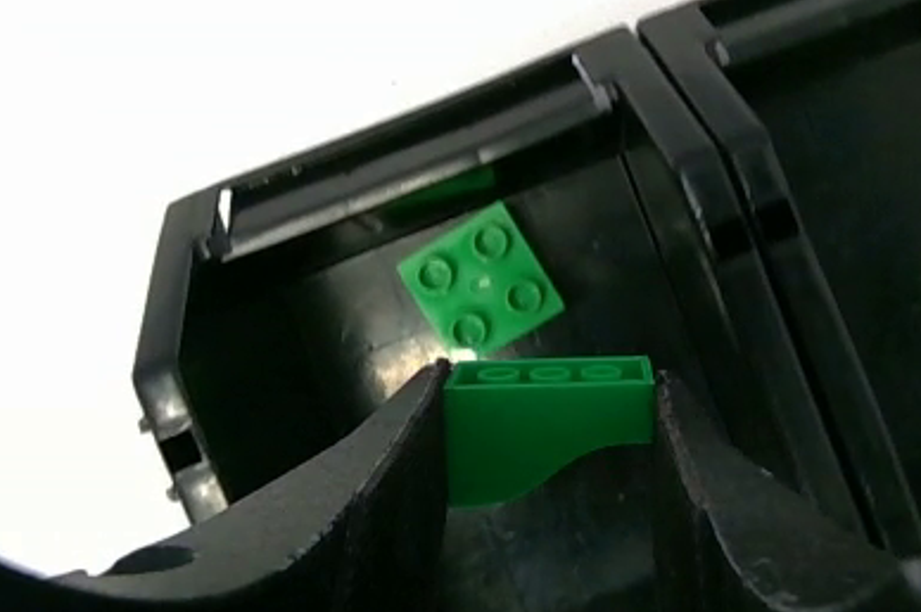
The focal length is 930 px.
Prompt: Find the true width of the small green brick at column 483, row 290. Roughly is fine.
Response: Around 0.03 meters, I'd say.

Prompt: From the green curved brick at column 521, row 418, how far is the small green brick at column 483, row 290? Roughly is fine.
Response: Just about 0.10 meters.

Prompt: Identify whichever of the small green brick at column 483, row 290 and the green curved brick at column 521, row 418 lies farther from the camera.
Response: It would be the small green brick.

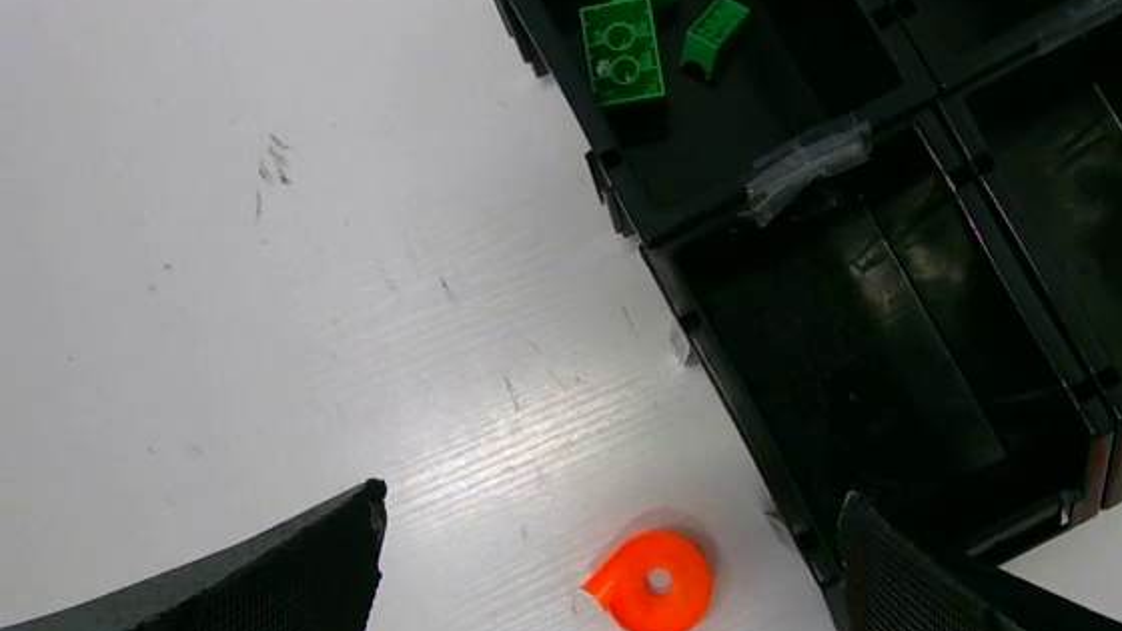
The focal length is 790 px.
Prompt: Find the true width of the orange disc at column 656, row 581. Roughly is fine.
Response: Around 0.05 meters, I'd say.

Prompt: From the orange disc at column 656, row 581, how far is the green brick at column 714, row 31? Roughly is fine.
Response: Just about 0.25 meters.

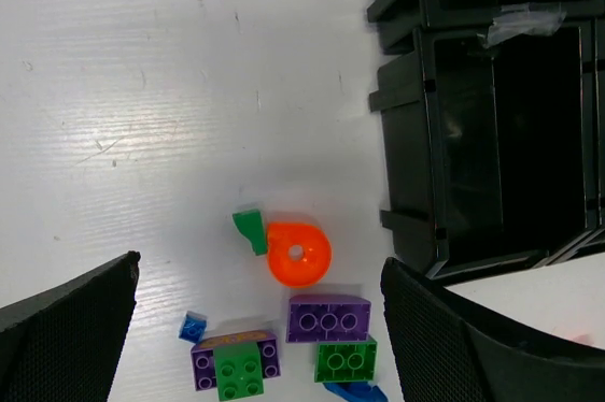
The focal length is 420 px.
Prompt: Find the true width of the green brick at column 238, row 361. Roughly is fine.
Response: Around 0.03 meters, I'd say.

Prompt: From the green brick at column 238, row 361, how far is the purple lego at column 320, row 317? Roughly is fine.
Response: Just about 0.07 meters.

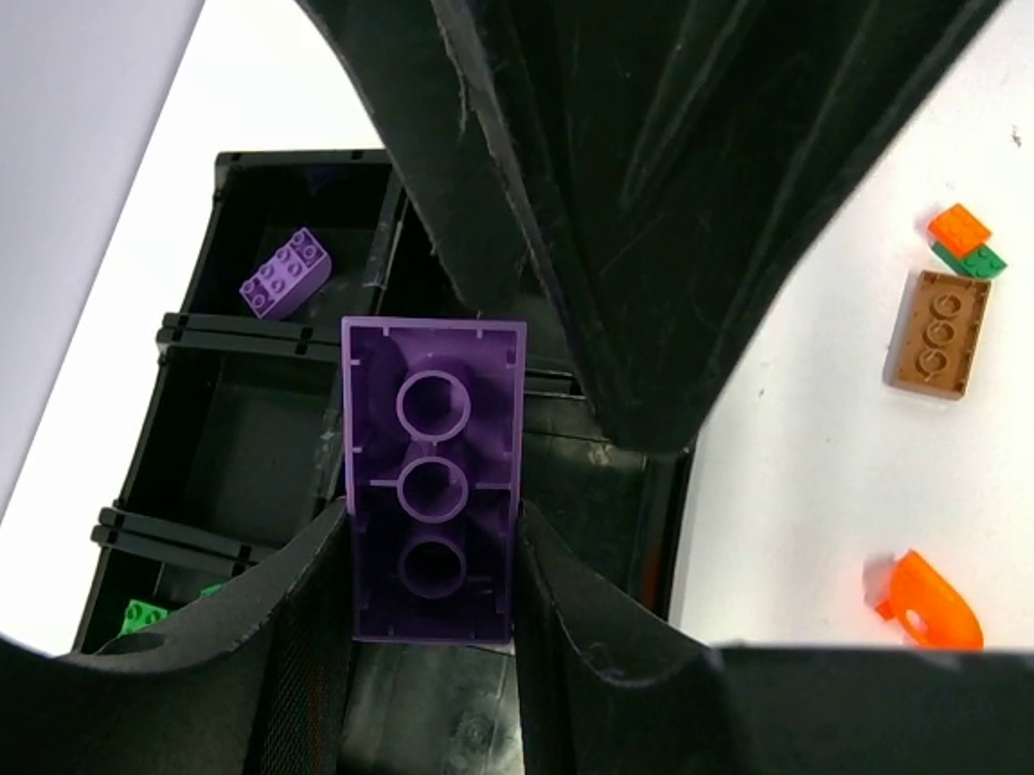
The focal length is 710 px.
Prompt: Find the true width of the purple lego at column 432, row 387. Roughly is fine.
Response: Around 0.03 meters, I'd say.

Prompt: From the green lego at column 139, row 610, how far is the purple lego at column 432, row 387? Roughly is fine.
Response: Just about 0.39 meters.

